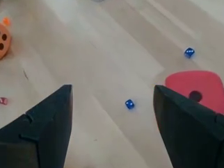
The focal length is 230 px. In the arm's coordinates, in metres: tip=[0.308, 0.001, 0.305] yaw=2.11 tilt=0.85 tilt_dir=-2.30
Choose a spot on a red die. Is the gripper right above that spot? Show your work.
Red die: at (197, 91)
Spot straight below the gripper: (161, 142)
Error right in the image ≈ 0.062 m
Error up in the image ≈ 0.062 m
Image right, in the arm's axes = (cos(yaw), sin(yaw)) = (cos(2.11), sin(2.11)) = (-0.513, 0.858)
Image up, in the arm's axes = (-sin(yaw), cos(yaw)) = (-0.858, -0.513)
Move = error right × image right + error up × image up = 0.062 × (-0.513, 0.858) + 0.062 × (-0.858, -0.513) = (-0.085, 0.021) m
Target = tip + move = (0.308, 0.001) + (-0.085, 0.021) = (0.223, 0.022) m
Distance to move = √((-0.085)² + 0.021²) = 0.088 m
Lined up (within 0.02 m)? 0.088 ≥ 0.02, so no
